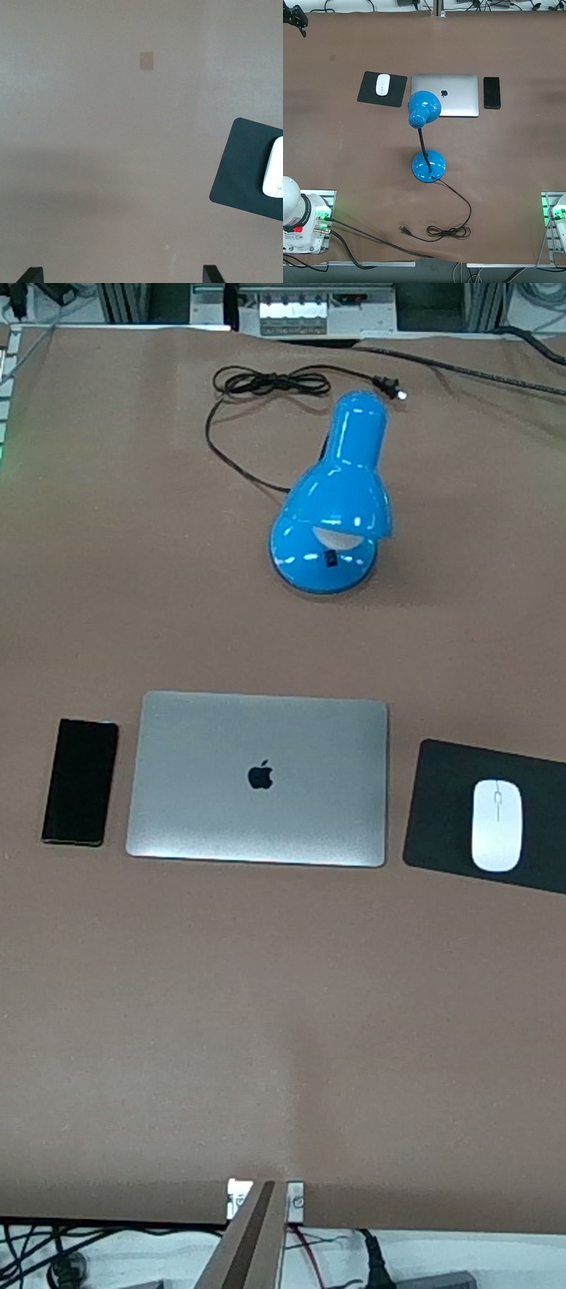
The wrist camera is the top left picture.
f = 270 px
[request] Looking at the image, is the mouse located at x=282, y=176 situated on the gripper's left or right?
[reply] right
